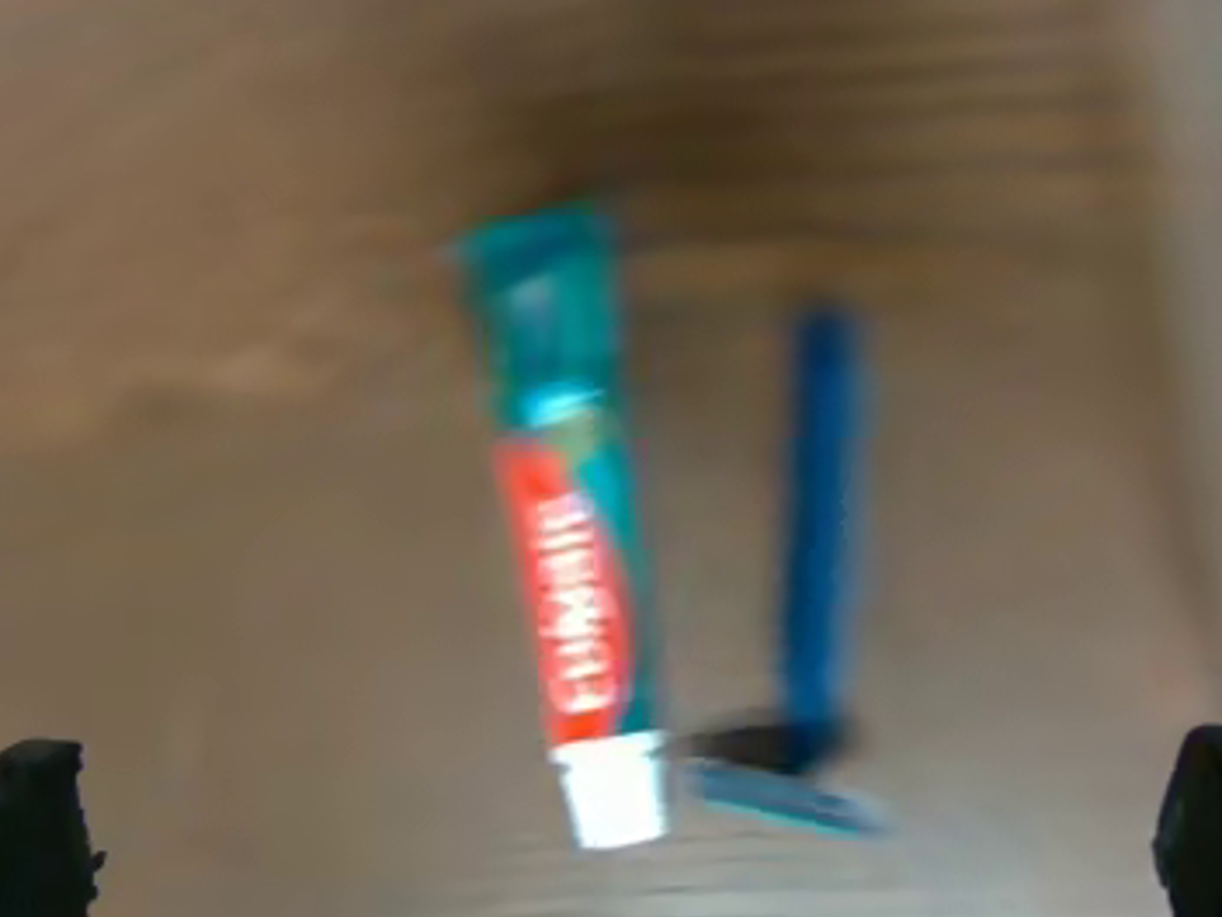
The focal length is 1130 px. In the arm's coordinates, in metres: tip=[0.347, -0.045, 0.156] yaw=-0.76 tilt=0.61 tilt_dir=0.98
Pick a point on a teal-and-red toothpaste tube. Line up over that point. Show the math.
Teal-and-red toothpaste tube: pixel (567, 543)
Where the gripper would land: (684, 652)
Gap right in the picture ≈ -0.025 m
Gap up in the picture ≈ 0.025 m
Picture right, in the arm's axes = (cos(yaw), sin(yaw)) = (cos(-0.76), sin(-0.76)) = (0.725, -0.689)
Picture up, in the arm's axes = (-sin(yaw), cos(yaw)) = (0.689, 0.725)
Move = gap right × picture right + gap up × picture up = -0.025 × (0.725, -0.689) + 0.025 × (0.689, 0.725) = (-0.001, 0.035) m
New position = tip + move = (0.347, -0.045) + (-0.001, 0.035) = (0.346, -0.010) m
Length of the move = √((-0.001)² + 0.035²) = 0.035 m
Lined up already (within 0.02 m)? 0.035 ≥ 0.02, so no
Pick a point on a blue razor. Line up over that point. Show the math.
Blue razor: pixel (821, 554)
Where the gripper would land: (684, 652)
Gap right in the picture ≈ 0.031 m
Gap up in the picture ≈ 0.023 m
Picture right, in the arm's axes = (cos(yaw), sin(yaw)) = (cos(-0.76), sin(-0.76)) = (0.725, -0.689)
Picture up, in the arm's axes = (-sin(yaw), cos(yaw)) = (0.689, 0.725)
Move = gap right × picture right + gap up × picture up = 0.031 × (0.725, -0.689) + 0.023 × (0.689, 0.725) = (0.038, -0.005) m
New position = tip + move = (0.347, -0.045) + (0.038, -0.005) = (0.385, -0.050) m
Length of the move = √(0.038² + (-0.005)²) = 0.038 m
Lined up already (within 0.02 m)? 0.038 ≥ 0.02, so no
